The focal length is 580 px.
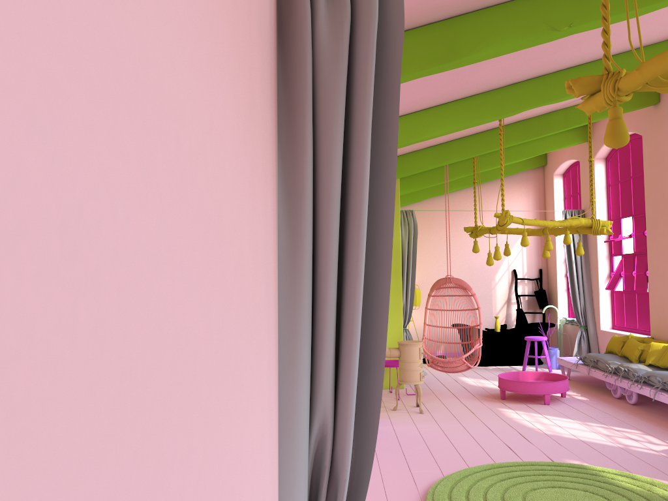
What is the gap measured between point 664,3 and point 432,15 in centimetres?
146

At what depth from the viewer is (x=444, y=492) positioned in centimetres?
414

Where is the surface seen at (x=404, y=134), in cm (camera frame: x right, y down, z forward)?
(68, -118, 554)

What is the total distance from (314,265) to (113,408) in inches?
52.2

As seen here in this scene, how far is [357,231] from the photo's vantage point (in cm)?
170

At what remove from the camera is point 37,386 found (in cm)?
32

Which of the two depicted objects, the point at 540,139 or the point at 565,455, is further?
the point at 540,139

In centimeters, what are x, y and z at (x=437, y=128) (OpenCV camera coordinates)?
(99, -123, 555)

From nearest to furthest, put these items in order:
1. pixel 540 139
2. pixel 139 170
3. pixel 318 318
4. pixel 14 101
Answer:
1. pixel 14 101
2. pixel 139 170
3. pixel 318 318
4. pixel 540 139

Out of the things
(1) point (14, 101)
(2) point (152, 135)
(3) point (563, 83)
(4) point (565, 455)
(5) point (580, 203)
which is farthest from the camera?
(5) point (580, 203)

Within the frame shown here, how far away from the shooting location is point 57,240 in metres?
0.35

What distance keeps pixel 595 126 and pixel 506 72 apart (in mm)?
5181

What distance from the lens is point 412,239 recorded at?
9.82m

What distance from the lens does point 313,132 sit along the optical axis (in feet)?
5.79

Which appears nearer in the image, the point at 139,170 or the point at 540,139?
the point at 139,170

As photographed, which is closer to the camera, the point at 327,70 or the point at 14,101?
the point at 14,101

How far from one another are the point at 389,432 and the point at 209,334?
556cm

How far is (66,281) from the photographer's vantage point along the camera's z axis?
36 centimetres

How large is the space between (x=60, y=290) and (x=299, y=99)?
149cm

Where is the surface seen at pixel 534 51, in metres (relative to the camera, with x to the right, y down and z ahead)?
(1.63, -1.68, 4.71)

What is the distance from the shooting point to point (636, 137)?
8.59 metres

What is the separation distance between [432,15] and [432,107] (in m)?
2.17

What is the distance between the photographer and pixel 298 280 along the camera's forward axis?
5.53ft
